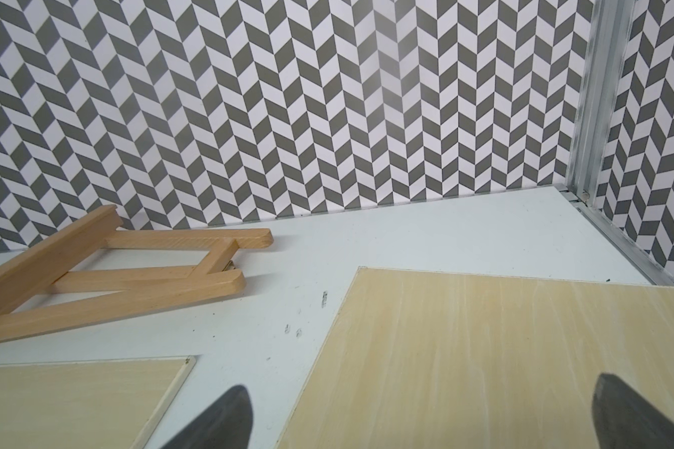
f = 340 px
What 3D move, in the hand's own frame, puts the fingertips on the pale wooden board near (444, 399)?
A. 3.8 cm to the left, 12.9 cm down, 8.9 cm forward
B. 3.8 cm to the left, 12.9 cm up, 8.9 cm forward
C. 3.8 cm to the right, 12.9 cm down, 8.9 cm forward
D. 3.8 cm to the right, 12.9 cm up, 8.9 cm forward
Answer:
C
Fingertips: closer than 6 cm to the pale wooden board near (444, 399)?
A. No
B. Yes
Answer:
A
